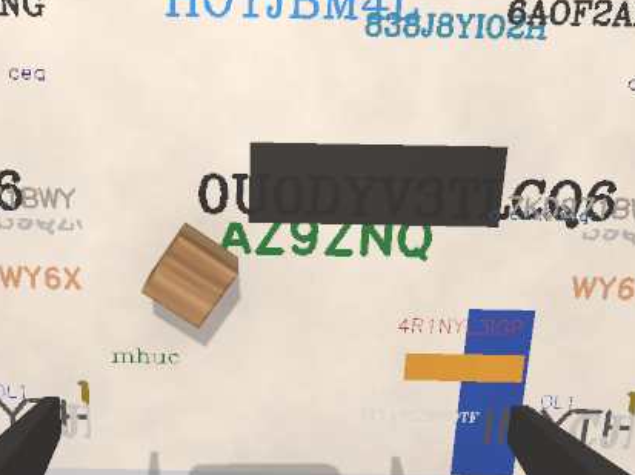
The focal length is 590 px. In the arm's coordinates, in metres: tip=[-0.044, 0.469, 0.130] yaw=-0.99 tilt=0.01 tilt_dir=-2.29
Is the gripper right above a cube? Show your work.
Cube: at (191, 275)
Where the gripper would land: (264, 262)
Offset right in the image ~ -0.029 m
Offset up in the image ~ 0.002 m
Image right, in the arm's axes = (cos(yaw), sin(yaw)) = (cos(-0.99), sin(-0.99)) = (0.549, -0.836)
Image up, in the arm's axes = (-sin(yaw), cos(yaw)) = (0.836, 0.549)
Move = offset right * image right + offset up * image up = -0.029 * (0.549, -0.836) + 0.002 * (0.836, 0.549) = (-0.014, 0.025) m
Target = tip + move = (-0.044, 0.469) + (-0.014, 0.025) = (-0.058, 0.494) m
Length of the move = sqrt((-0.014)**2 + 0.025**2) = 0.029 m
Lined up (within 0.02 m)? 0.029 >= 0.02, so no
